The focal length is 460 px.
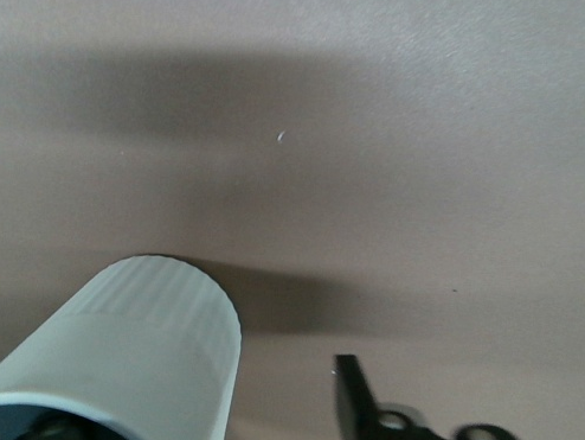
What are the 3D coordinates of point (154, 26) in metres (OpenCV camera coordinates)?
(-0.053, -0.074, 0.170)

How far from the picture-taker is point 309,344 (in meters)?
0.211

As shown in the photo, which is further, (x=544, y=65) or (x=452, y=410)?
(x=452, y=410)

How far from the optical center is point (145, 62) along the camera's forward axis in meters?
0.174

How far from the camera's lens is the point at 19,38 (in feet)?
0.566

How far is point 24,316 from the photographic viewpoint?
0.213 m

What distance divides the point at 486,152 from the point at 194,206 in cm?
11.9

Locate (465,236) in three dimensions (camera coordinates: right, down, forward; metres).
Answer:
(0.071, 0.007, 0.192)

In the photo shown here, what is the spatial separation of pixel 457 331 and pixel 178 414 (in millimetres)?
131

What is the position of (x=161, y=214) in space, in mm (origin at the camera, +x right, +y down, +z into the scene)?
(-56, -3, 194)

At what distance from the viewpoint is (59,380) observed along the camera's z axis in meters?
0.115

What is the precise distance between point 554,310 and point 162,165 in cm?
17.7

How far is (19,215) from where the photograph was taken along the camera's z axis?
0.196m

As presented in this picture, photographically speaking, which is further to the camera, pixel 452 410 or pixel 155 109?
pixel 452 410

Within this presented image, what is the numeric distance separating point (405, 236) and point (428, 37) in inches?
3.07

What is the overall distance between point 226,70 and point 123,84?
4.2cm

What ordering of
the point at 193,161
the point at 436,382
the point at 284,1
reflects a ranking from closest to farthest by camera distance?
1. the point at 284,1
2. the point at 193,161
3. the point at 436,382

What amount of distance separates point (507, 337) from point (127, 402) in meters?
0.163

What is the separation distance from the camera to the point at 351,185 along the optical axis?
187mm

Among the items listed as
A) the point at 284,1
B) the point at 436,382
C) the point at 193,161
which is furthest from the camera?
the point at 436,382

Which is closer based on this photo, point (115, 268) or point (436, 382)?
point (115, 268)

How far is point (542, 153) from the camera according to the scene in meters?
0.181

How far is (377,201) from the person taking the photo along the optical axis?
7.44 inches
